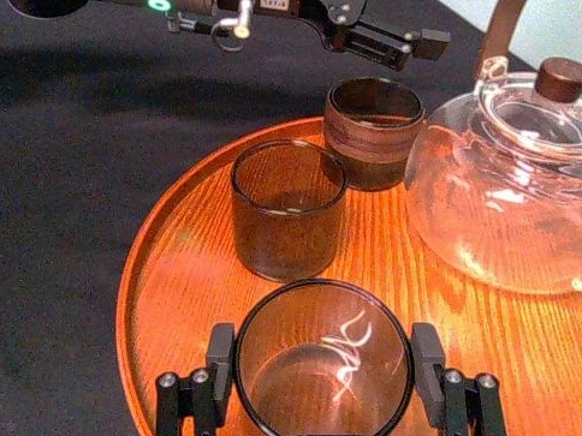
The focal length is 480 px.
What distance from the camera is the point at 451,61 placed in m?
0.518

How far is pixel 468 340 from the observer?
26.2 centimetres

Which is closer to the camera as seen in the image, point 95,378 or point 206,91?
point 95,378

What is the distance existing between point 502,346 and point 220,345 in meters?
0.170

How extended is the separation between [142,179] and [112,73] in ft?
0.576

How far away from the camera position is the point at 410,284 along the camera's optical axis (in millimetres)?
289

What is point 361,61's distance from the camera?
1.662ft

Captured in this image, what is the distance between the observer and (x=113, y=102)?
43.1cm

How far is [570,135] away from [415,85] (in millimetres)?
246

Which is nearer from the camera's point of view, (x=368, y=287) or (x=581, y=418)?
(x=581, y=418)

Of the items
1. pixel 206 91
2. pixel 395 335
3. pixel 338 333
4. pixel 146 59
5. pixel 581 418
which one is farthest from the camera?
pixel 146 59

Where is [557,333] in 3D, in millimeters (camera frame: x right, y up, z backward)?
(152, -66, -266)

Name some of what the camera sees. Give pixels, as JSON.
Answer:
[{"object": "glass", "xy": [322, 365]}]

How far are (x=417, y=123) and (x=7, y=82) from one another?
1.271 feet

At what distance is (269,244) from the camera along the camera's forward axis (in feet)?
0.876

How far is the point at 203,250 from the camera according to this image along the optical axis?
304 mm

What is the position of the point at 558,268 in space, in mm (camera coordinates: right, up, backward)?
(146, -28, -254)

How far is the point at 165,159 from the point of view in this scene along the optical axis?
1.229ft
